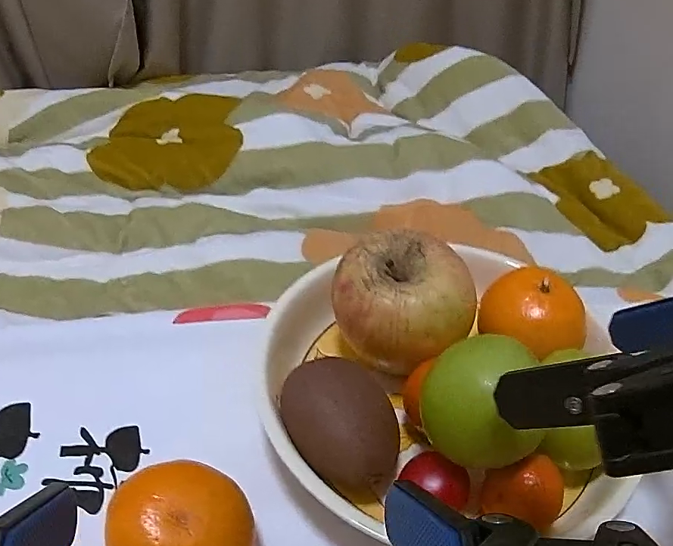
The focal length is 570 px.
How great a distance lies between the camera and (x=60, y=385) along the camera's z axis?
11.07 inches

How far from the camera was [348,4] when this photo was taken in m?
1.21

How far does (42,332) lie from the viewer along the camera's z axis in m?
0.32

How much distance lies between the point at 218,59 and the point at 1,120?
0.50m

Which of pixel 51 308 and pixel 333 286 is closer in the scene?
pixel 333 286

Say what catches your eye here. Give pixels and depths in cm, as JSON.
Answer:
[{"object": "white worktop", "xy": [163, 367], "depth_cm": 29.6}]

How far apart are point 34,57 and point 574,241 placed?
3.621ft

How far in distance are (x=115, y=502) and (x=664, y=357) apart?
7.42 inches

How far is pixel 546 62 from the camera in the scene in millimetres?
1301

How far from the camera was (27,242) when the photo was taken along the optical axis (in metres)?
0.68

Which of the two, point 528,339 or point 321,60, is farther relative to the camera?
point 321,60

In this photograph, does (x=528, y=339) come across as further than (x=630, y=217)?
No

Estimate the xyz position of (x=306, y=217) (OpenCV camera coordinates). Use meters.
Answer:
(-0.038, -0.073, 0.743)

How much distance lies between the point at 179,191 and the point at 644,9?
1.03 m

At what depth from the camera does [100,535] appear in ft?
0.70

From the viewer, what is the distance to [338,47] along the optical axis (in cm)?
126.5

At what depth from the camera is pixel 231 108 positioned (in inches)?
34.89

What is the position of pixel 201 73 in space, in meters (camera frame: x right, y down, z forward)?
(-0.291, -0.469, 1.225)
